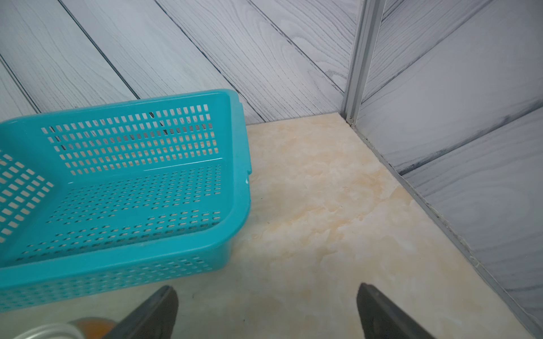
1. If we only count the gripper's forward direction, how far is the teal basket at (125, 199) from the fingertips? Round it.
7 in
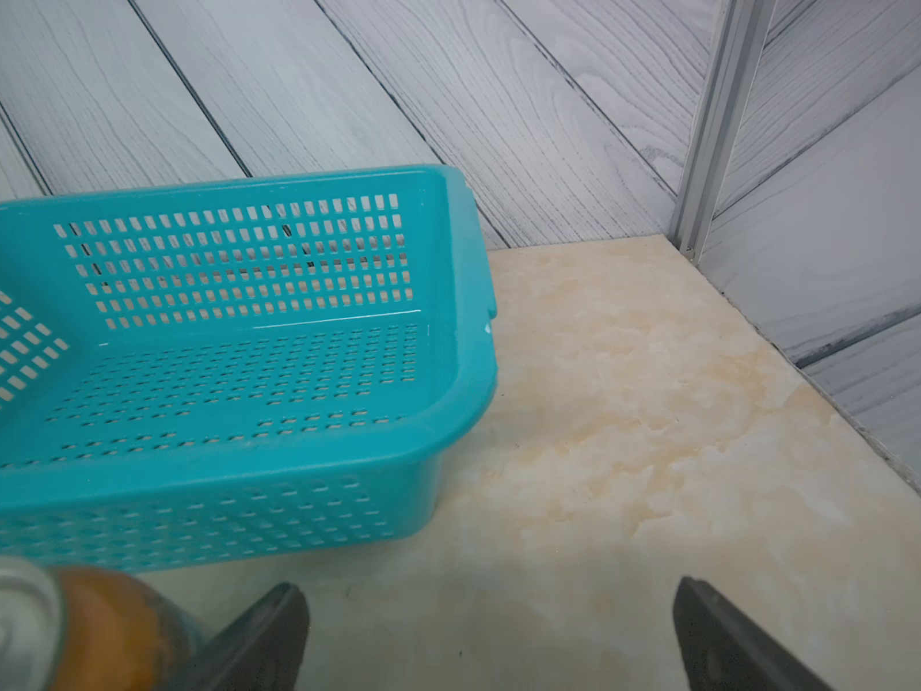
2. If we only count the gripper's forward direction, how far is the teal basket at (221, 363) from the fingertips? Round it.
8 in
